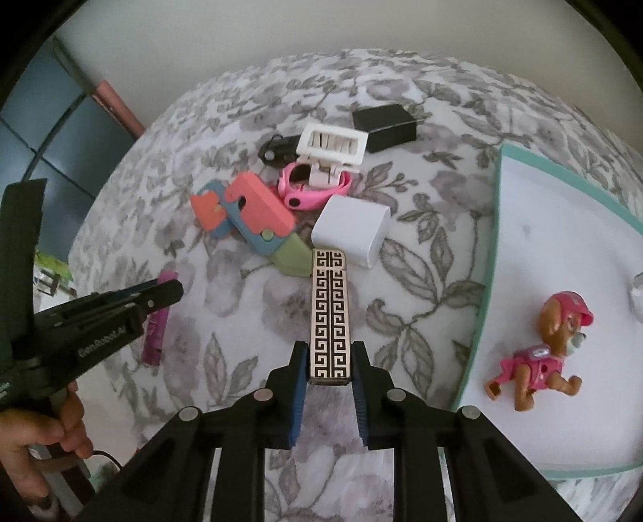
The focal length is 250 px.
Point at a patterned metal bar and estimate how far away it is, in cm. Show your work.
Location: (329, 307)
Edge pixels: (311, 317), (348, 317)
Apparent size = 348 - 311 = 37 px
Real size ≈ 1.8 cm
Distance = focal length * real size / apparent size = 250 * 1.8 / 37 = 12.2 cm
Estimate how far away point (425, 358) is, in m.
0.140
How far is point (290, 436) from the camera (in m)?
0.064
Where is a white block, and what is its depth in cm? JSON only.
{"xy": [351, 225], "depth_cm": 15.5}
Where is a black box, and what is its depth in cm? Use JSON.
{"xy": [389, 125], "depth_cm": 18.0}
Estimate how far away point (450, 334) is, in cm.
14.1
